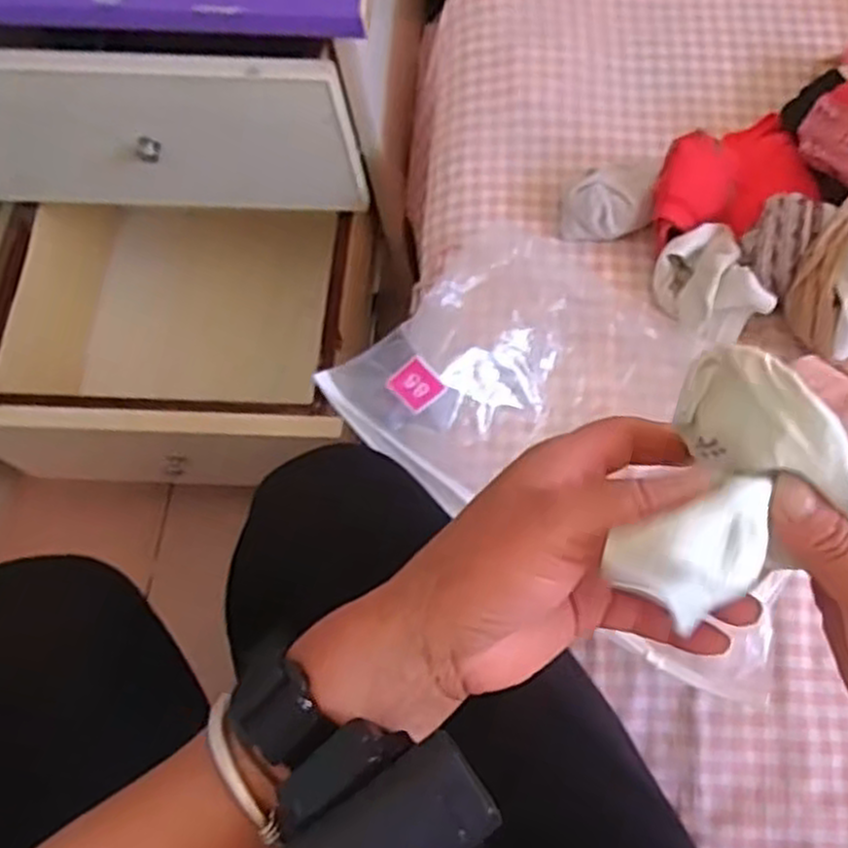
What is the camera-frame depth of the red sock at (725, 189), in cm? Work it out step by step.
Opposite edges: (651, 221), (817, 183)
Actual span parallel to the image plane ≈ 13.7 cm
Span in pixels = √((817 − 651)² + (221 − 183)²) = 170 px
Focal length ≈ 780 px
Depth = focal length × actual span / span in pixels = 780 × 13.7 / 170 = 62.9 cm
